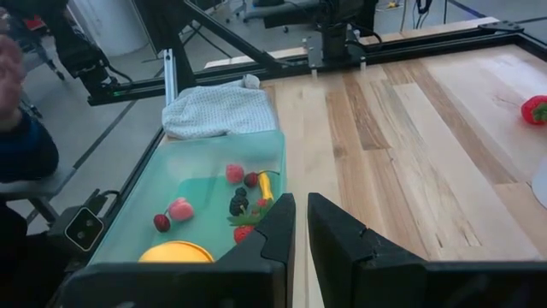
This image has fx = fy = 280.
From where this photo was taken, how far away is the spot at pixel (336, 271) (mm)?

76 millimetres

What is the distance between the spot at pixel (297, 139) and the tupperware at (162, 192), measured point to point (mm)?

224 millimetres

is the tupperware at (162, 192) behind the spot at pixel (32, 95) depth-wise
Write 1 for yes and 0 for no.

0

